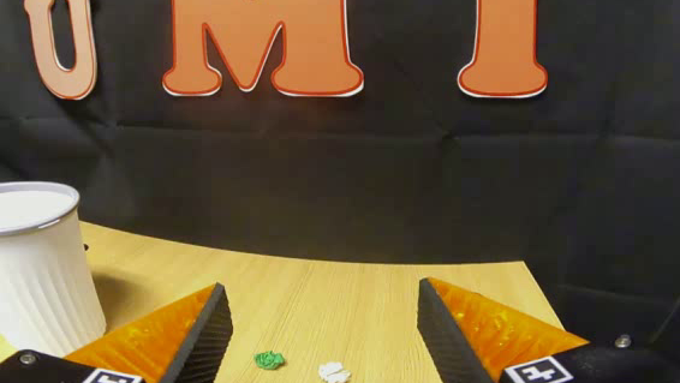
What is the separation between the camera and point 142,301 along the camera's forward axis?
58.4cm

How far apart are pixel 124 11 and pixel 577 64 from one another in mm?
770

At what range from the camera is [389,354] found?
50.1 centimetres

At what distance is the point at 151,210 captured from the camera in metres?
0.73

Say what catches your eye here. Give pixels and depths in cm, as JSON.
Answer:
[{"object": "light wooden desktop", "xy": [379, 301], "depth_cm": 62.7}, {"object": "ribbed white bin", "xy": [21, 267], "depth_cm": 32.5}]

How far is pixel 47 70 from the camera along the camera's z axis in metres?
0.60

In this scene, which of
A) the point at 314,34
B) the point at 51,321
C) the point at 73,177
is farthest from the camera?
the point at 73,177

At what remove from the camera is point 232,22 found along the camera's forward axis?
50.9 cm

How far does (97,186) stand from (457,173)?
729 mm

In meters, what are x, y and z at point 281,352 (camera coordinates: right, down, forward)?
(-0.077, 0.267, 0.507)

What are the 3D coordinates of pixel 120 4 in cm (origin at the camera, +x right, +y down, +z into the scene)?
(-38.8, -35.8, 51.7)

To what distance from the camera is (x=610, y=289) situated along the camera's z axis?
67.8cm

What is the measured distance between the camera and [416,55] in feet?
1.69

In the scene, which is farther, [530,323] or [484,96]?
[484,96]

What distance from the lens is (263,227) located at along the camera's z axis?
2.326 feet

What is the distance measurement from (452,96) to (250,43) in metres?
0.32

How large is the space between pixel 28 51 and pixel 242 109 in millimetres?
555
